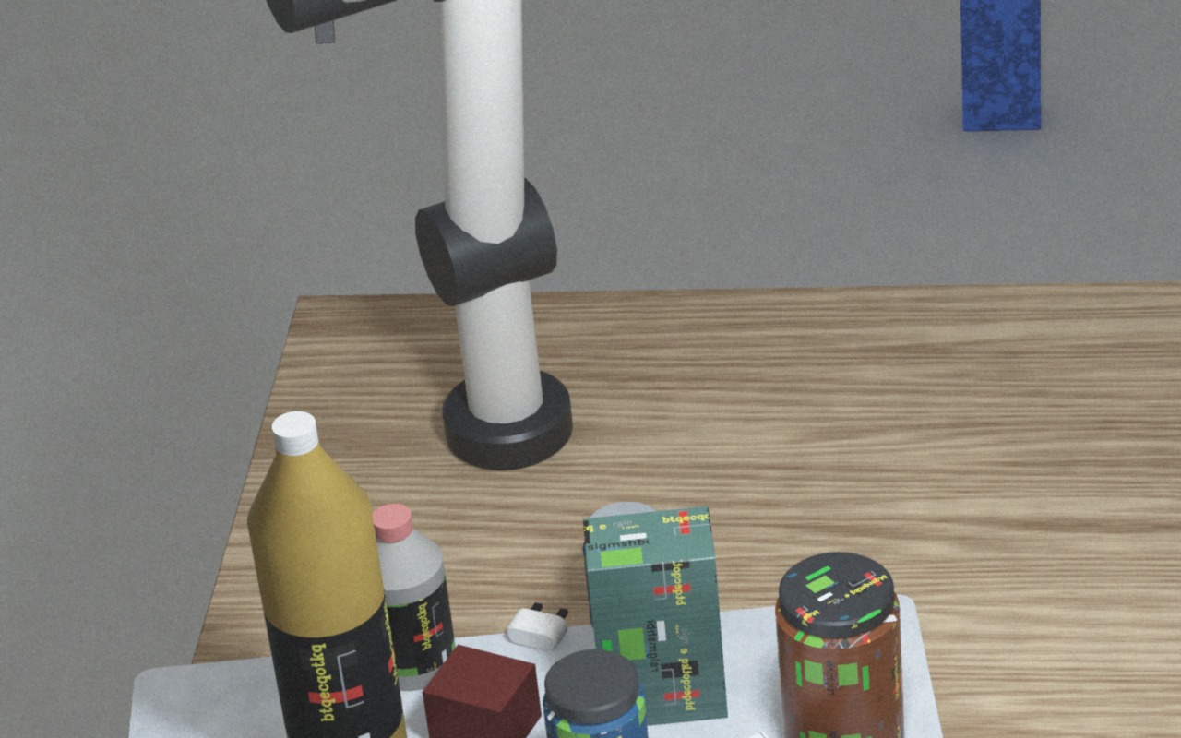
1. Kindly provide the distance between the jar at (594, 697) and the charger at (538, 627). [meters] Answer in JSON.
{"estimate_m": 0.24}
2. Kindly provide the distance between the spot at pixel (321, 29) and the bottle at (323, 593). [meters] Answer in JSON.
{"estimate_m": 0.61}
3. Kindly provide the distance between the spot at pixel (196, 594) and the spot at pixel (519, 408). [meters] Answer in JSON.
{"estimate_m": 1.34}
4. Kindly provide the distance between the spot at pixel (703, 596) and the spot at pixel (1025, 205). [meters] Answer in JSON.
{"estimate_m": 2.22}
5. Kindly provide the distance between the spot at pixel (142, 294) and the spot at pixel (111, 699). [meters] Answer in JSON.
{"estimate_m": 0.85}
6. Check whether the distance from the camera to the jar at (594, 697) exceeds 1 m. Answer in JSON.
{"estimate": true}
